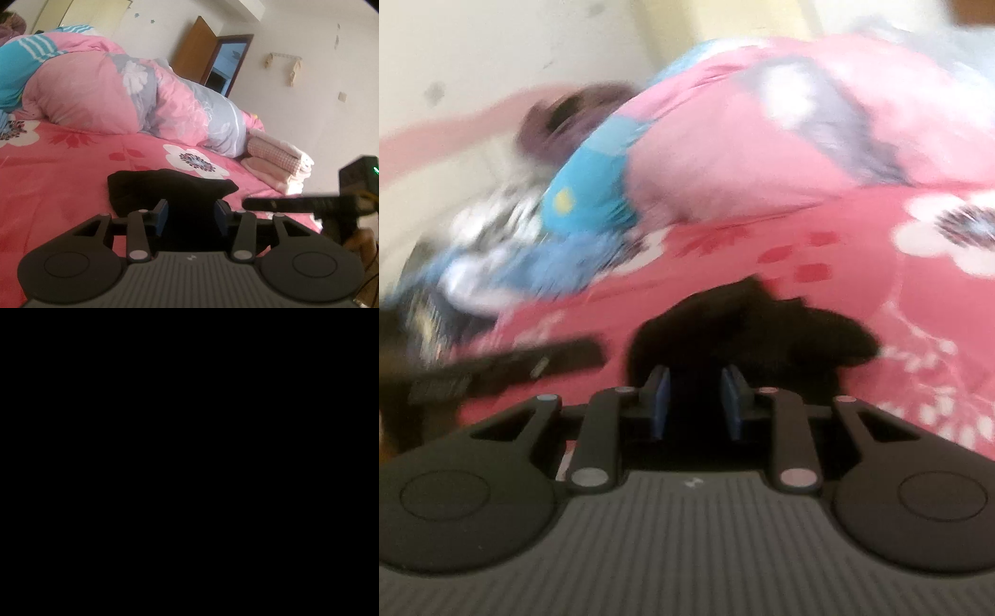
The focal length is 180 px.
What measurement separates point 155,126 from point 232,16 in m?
3.130

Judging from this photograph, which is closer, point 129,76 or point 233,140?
point 129,76

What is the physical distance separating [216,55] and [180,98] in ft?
8.579

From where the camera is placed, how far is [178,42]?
2362mm

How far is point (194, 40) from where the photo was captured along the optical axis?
86.75 inches

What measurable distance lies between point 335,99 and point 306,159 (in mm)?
1205

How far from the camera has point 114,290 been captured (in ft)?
0.128

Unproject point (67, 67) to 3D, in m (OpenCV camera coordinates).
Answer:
(-0.332, -0.257, 0.339)

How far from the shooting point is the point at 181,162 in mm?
573

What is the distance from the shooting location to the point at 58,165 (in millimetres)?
265

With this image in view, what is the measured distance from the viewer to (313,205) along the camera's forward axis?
155 mm

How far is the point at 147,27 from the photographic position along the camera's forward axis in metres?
2.021

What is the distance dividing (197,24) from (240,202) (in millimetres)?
2632

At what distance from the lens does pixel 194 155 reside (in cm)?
67.8

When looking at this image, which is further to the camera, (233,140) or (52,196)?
(233,140)

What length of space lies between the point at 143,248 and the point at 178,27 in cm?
308.4

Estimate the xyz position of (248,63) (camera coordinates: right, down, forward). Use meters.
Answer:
(0.785, -1.339, 2.039)

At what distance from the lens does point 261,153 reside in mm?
759

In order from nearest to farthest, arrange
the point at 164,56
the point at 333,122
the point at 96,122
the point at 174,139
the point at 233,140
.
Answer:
the point at 96,122 < the point at 174,139 < the point at 233,140 < the point at 333,122 < the point at 164,56

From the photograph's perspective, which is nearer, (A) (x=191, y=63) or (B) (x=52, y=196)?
(B) (x=52, y=196)

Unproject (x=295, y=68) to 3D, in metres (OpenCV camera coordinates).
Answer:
(1.145, -1.034, 1.494)

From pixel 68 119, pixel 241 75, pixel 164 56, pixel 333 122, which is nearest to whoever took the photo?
pixel 68 119

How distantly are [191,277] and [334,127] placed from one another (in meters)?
1.814
